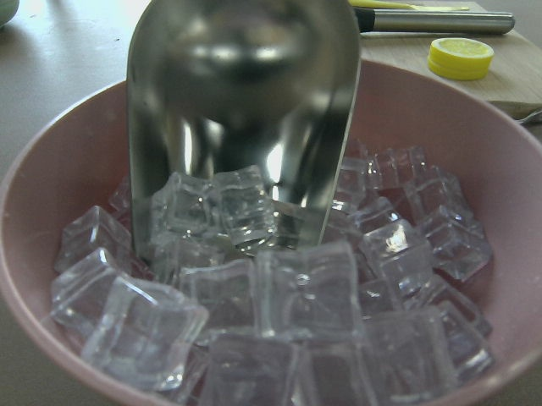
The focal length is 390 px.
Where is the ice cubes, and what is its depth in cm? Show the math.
Position in the image: (297, 297)
Endpoints: (254, 297), (356, 286)
Size in pixels = sqrt((356 - 254)^2 + (297 - 286)^2) = 103 px
True size ≈ 3.3 cm
Distance from the camera = focal length * true size / size in pixels = 390 * 3.3 / 103 = 12.5 cm
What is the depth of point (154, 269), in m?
0.15
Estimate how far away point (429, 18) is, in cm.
46.4
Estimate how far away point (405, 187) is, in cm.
20.2
